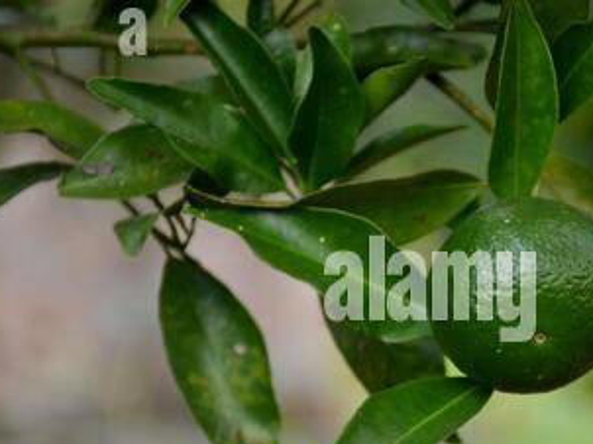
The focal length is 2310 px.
Kindly provide the distance between the green lime near column 558, row 295 and the leaf stem near column 462, row 101.
Answer: About 4.1 in.
how far away is the green leaf near column 385, row 203 from the camera in this shot
Answer: About 25.7 in.
Give the depth of the green lime relative to the camera.
Answer: About 24.2 in.
